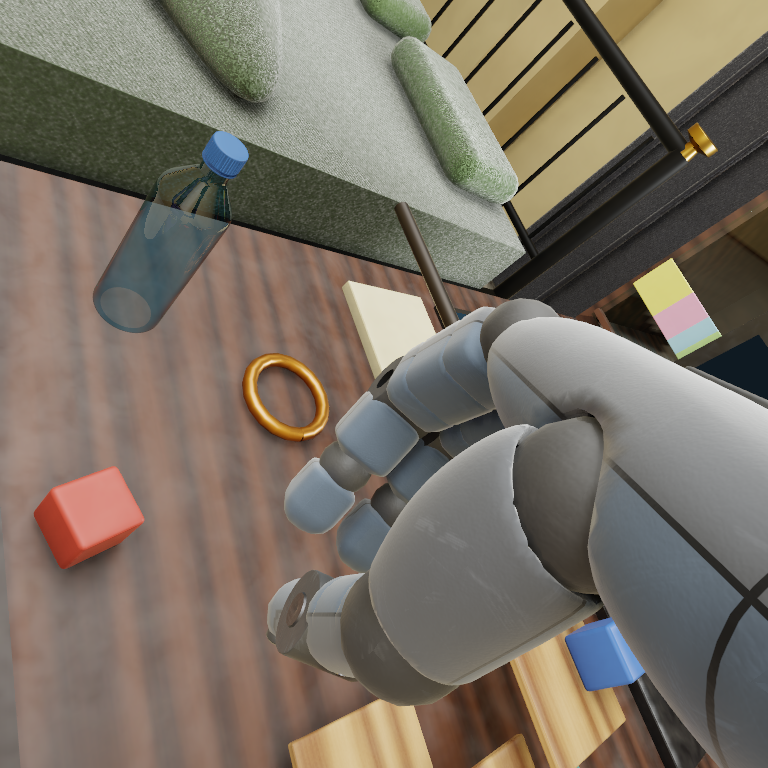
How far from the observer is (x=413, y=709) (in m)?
0.510

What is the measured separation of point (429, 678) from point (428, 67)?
216.9 centimetres

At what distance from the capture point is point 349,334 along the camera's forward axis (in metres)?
0.788

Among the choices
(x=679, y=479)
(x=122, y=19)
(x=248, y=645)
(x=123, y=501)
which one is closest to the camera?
(x=679, y=479)

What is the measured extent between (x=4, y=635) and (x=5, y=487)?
105 millimetres

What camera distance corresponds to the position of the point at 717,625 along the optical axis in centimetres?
4.9

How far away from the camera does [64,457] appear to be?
0.459m

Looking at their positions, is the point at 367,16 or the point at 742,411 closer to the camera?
the point at 742,411

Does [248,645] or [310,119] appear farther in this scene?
[310,119]

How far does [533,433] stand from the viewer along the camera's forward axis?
0.260 feet

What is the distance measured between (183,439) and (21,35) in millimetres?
840

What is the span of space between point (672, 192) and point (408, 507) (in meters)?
2.844

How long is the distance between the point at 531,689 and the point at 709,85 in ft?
9.026

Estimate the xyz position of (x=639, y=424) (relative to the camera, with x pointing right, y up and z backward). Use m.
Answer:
(0.029, -0.005, -0.066)

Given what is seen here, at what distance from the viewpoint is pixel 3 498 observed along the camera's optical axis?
0.416m

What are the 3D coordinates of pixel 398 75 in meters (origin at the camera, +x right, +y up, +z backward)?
(0.051, 1.093, -2.015)

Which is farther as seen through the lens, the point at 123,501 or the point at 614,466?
the point at 123,501

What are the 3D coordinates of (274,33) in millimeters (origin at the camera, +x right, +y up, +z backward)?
(-249, 796, -1293)

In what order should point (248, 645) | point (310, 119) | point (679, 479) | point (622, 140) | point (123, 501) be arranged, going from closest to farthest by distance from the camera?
1. point (679, 479)
2. point (123, 501)
3. point (248, 645)
4. point (310, 119)
5. point (622, 140)

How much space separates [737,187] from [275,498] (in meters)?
2.503

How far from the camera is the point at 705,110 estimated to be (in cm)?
241.1

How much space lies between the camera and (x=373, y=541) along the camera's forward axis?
15.3 centimetres

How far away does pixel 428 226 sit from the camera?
1.693m
